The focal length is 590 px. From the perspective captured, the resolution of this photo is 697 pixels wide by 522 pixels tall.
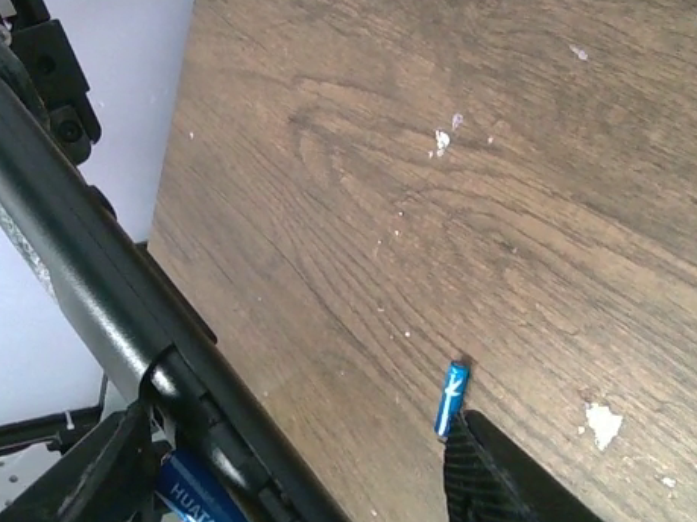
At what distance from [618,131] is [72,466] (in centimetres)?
25.0

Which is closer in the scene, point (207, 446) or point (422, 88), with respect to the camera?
point (207, 446)

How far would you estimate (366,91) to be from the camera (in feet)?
1.225

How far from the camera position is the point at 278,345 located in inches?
18.62

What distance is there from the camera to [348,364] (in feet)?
1.334

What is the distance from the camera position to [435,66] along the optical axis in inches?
12.96

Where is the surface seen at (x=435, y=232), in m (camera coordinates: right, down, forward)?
(0.049, -0.016, 0.339)

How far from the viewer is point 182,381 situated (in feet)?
0.277

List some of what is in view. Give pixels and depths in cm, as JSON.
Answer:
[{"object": "battery", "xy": [451, 399], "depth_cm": 33.0}, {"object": "long slim black remote control", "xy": [44, 232], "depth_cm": 9.1}]

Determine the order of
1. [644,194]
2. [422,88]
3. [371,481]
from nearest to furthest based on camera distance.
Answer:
[644,194] → [422,88] → [371,481]

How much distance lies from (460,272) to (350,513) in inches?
7.86

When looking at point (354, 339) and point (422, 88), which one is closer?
point (422, 88)

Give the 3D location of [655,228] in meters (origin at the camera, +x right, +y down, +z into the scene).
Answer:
(0.125, -0.014, 0.248)

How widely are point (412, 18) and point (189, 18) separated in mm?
368

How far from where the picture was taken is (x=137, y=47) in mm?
603

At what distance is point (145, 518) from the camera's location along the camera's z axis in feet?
0.284

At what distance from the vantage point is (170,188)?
61.5 cm

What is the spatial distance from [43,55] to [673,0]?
0.788 ft
